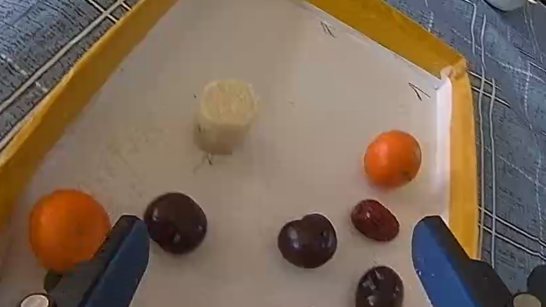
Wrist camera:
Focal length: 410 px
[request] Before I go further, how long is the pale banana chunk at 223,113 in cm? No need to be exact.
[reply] Best guess, 4 cm.
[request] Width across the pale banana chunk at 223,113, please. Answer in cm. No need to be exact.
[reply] Best guess: 3 cm.
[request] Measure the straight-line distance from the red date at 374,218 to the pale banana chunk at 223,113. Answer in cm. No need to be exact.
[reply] Best guess: 10 cm.
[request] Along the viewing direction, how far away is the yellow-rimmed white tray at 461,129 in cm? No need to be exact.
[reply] Close to 28 cm.
